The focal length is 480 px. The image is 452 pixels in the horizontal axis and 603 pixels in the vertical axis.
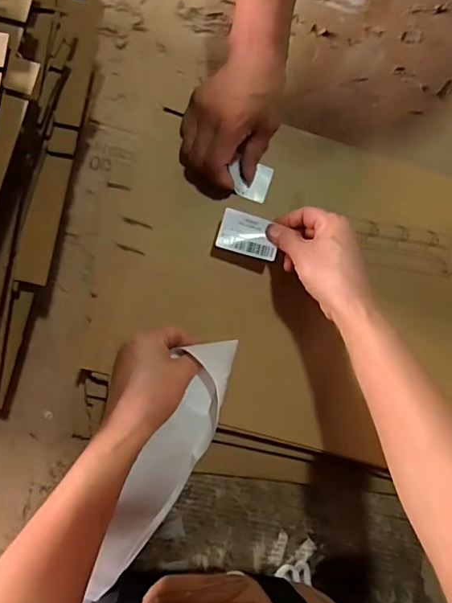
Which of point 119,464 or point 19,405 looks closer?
point 119,464

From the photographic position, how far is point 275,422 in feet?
1.774

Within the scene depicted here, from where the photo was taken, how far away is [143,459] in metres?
0.452

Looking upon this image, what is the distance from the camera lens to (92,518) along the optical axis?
1.225 feet

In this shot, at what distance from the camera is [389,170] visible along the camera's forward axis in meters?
0.511

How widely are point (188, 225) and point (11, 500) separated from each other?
370 mm

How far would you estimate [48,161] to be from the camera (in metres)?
0.448

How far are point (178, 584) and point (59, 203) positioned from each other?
362 millimetres

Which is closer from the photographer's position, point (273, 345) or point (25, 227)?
point (25, 227)

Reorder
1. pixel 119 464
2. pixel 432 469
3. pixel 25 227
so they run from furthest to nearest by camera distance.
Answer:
1. pixel 25 227
2. pixel 119 464
3. pixel 432 469

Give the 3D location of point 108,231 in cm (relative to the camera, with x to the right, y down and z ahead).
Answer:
(-13.3, -8.0, 54.9)

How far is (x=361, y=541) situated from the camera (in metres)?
0.577

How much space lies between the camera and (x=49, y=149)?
448mm

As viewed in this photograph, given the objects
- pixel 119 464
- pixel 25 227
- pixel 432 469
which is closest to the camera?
pixel 432 469

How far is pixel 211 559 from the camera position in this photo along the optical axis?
0.555 m

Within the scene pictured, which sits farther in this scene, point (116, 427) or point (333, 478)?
point (333, 478)

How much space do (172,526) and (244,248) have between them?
0.324 metres

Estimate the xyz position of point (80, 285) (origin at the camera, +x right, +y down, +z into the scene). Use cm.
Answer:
(-16.5, -1.9, 55.4)

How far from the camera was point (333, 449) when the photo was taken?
19.79 inches

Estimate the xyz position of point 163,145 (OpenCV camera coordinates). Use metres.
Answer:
(-0.072, -0.181, 0.556)

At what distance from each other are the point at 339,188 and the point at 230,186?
0.391 ft

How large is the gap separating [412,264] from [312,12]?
335mm

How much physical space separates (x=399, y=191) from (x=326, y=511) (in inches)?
14.83
